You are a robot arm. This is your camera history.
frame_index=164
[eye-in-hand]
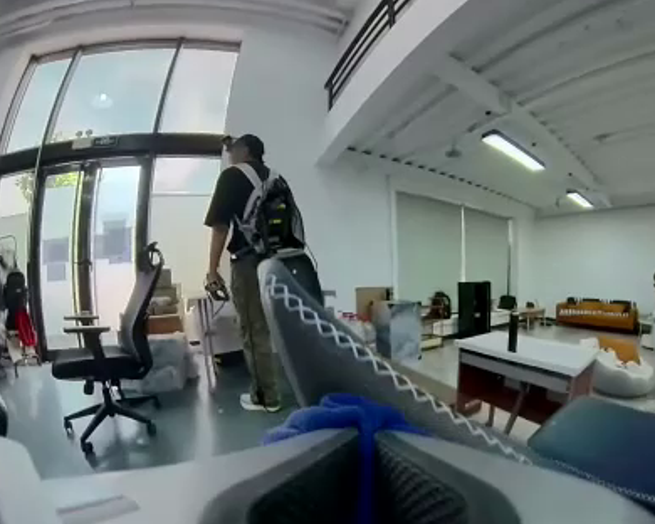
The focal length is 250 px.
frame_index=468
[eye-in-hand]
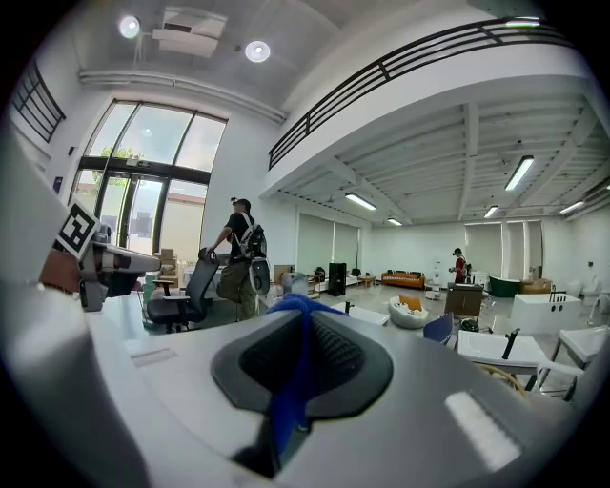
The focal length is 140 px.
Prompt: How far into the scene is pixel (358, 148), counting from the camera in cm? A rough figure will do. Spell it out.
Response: one hundred seventy-eight centimetres

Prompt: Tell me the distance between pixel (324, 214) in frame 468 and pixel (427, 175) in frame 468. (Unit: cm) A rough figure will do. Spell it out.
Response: three hundred ten centimetres

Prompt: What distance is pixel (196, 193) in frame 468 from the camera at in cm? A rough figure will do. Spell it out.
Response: two hundred sixty-nine centimetres

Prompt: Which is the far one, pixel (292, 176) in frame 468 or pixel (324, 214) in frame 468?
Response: pixel (324, 214) in frame 468

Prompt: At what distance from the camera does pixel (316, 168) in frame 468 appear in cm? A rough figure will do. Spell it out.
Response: two hundred forty-three centimetres

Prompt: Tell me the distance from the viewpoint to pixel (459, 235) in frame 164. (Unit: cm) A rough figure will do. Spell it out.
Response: four hundred thirty-three centimetres

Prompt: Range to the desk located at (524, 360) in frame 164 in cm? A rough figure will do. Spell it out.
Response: seventy-seven centimetres

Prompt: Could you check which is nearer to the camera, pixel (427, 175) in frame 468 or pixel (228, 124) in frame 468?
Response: pixel (427, 175) in frame 468

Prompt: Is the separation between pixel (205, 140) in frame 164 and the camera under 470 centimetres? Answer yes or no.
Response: yes

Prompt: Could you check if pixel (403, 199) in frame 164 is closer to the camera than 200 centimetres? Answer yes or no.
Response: no

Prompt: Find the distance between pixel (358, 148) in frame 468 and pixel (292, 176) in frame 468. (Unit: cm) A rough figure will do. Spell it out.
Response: one hundred thirteen centimetres

